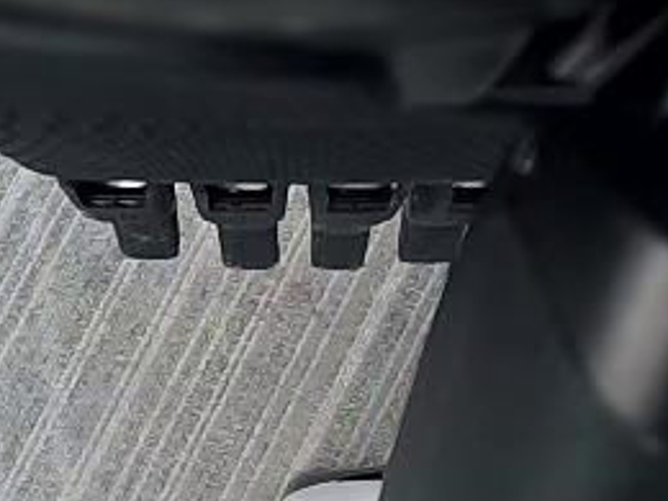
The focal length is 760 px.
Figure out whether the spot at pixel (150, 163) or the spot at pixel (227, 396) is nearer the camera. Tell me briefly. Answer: The spot at pixel (150, 163) is closer to the camera.
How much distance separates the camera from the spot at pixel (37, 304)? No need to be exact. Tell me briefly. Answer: That's 62 cm.
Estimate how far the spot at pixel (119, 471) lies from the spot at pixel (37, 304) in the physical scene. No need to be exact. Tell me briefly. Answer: Somewhere around 15 cm.
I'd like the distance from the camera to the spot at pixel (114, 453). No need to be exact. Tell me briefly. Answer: Around 59 cm.
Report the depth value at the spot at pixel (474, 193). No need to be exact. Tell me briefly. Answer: 17 cm from the camera.
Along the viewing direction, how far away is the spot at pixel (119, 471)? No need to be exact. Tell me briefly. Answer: 59 cm from the camera.
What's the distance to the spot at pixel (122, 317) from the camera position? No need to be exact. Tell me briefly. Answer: 62 cm from the camera.
